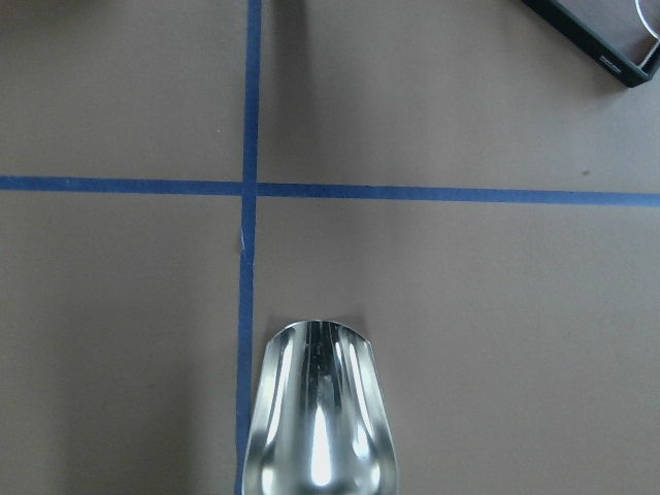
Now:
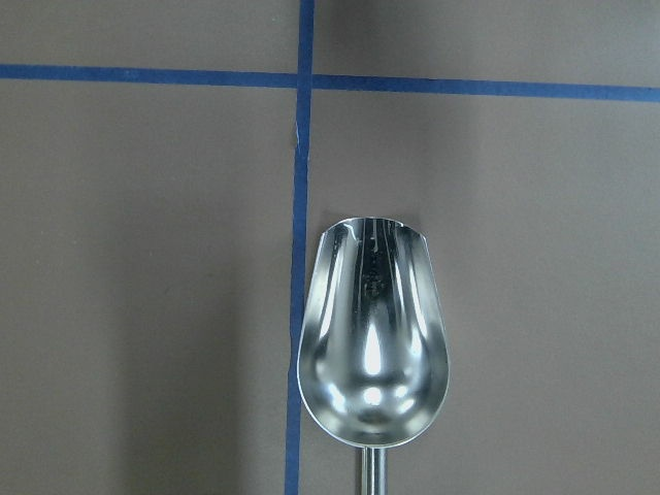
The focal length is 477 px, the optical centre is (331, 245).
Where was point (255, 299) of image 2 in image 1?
[199, 409]
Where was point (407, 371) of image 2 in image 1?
[358, 481]
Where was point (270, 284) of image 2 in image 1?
[215, 392]
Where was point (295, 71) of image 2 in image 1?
[240, 180]
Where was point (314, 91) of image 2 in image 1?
[258, 198]
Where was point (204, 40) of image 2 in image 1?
[148, 150]
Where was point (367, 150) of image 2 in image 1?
[312, 254]
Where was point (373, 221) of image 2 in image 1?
[319, 324]
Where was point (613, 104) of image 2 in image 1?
[539, 207]
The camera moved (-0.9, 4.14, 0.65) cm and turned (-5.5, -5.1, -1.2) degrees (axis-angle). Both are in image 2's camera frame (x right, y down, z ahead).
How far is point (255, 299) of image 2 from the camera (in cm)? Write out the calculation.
Same point in image 1: (199, 409)
Lens distortion: small
Corrected for the turn = (199, 409) rotated by (5.5, 5.1, 1.2) degrees = (244, 354)
Disparity in y = 354 - 299 = 55 px
Pixels from centre = 354 - 245 = 109 px
Depth = (focal length * move down - pixels from centre * move ahead) / disparity = (477 * 4.14 - 109 * 0.65) / 55 = (1974.78 - 70.85) / 55 = 1903.93 / 55 = 34.6 cm
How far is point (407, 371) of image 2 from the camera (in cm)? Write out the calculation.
Same point in image 1: (358, 481)
Lens distortion: small
Corrected for the turn = (358, 481) rotated by (5.5, 5.1, 1.2) degrees = (395, 429)
Disparity in y = 429 - 371 = 58 px
Pixels from centre = 429 - 245 = 184 px
Depth = (focal length * move down - pixels from centre * move ahead) / disparity = (477 * 4.14 - 184 * 0.65) / 58 = (1974.78 - 119.6) / 58 = 1855.18 / 58 = 32.0 cm
